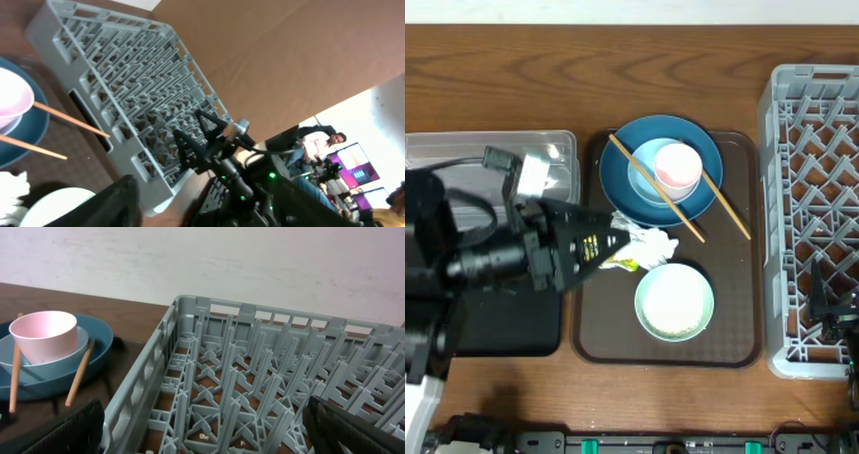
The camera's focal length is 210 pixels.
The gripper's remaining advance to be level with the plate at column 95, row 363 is 18.1 cm.
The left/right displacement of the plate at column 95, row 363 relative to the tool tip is 15.3 cm to the left.
